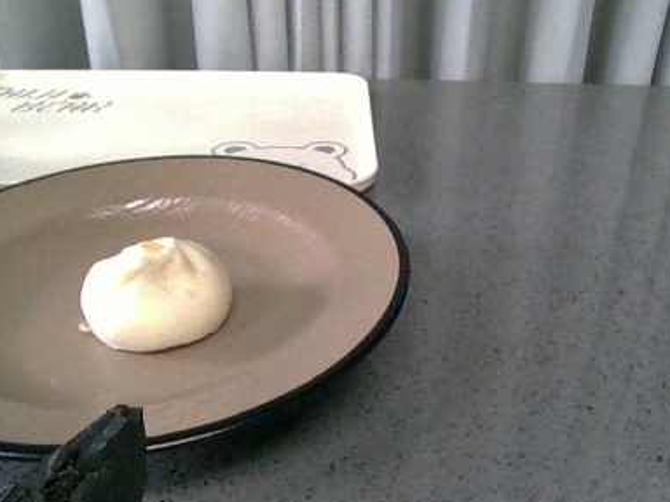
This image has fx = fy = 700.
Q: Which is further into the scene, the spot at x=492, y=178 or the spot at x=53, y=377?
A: The spot at x=492, y=178
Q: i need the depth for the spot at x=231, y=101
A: ~648 millimetres
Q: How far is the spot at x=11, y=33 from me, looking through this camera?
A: ~722 millimetres
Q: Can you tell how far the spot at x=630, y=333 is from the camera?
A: ~329 millimetres
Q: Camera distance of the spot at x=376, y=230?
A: ~319 millimetres
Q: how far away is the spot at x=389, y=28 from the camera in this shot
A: ~700 millimetres
